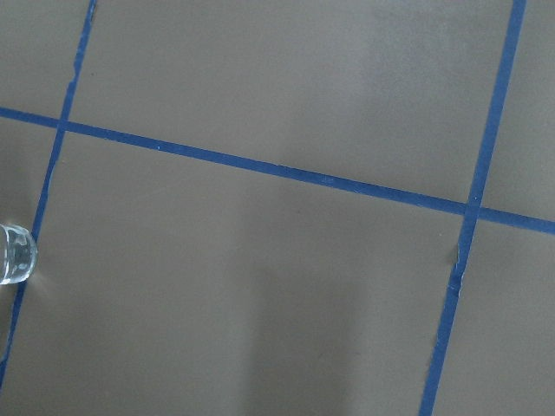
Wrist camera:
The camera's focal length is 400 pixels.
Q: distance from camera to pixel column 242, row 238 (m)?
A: Roughly 0.368 m
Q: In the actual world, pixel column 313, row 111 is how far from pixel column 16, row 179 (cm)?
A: Roughly 31.7 cm
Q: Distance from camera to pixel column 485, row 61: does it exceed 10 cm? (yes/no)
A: Yes
